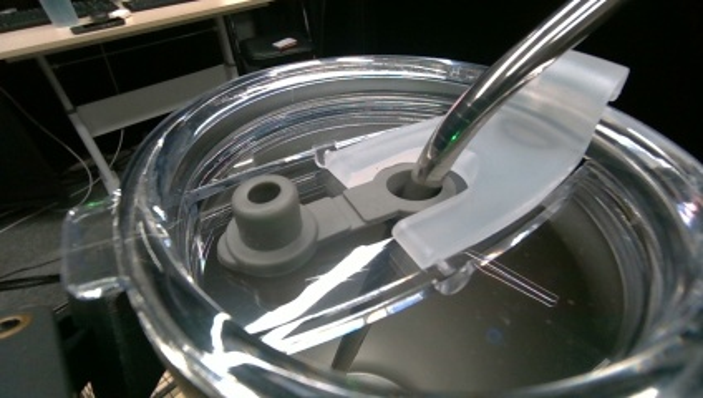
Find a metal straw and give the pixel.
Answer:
[506,75]

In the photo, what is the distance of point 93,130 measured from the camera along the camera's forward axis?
161.8 cm

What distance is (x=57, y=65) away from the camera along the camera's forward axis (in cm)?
143.7

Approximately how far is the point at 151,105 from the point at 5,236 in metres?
0.82

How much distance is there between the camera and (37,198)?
4.711 ft

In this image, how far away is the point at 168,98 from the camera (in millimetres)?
1802

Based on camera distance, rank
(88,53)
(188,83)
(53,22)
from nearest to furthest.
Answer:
(53,22) → (88,53) → (188,83)

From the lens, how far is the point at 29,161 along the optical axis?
4.374 feet

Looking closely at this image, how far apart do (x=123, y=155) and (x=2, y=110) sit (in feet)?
2.23

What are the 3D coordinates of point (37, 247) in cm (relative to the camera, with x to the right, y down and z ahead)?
(-126.8, 19.6, 143.9)

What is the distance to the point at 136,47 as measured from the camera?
1.62 m

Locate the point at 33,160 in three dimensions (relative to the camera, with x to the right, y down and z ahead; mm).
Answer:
(-1190, -147, 1336)

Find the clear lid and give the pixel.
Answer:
[206, 166]

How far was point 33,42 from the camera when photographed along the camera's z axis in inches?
44.13

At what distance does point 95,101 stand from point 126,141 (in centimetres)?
34.0

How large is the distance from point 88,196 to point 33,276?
446 millimetres

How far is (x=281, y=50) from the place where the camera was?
2.06 meters

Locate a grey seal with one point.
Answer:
(266, 219)

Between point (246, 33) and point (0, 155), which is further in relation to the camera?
point (246, 33)

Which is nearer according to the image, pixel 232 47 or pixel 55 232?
pixel 55 232
